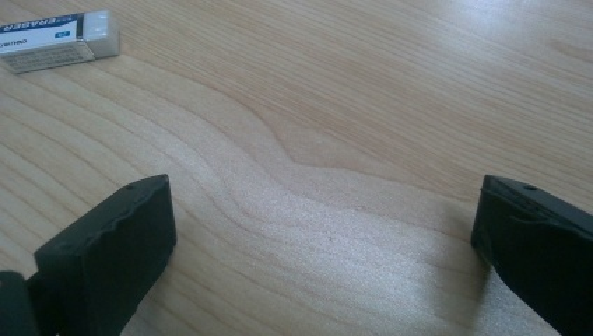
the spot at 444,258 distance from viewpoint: 0.095m
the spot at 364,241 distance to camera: 0.097m
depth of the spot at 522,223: 0.067m
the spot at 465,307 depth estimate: 0.089m
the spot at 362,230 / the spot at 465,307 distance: 0.036m
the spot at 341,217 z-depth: 0.101m
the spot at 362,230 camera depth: 0.099m
